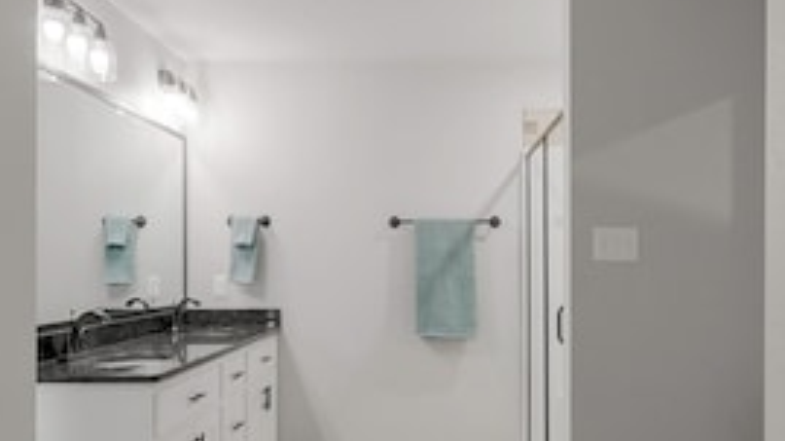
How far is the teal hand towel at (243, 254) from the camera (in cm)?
502.7
